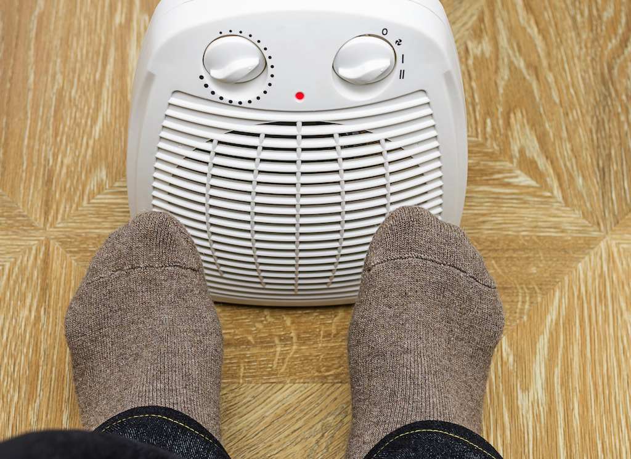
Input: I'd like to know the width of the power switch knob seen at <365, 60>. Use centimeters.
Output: 3.8 centimeters
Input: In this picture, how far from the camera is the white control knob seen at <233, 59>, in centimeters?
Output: 55.0 centimeters
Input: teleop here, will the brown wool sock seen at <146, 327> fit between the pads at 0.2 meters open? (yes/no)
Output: yes
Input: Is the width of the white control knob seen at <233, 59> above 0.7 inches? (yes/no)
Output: yes
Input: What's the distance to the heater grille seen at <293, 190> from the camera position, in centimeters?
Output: 59.1 centimeters
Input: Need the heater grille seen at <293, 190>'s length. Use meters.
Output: 0.191 meters
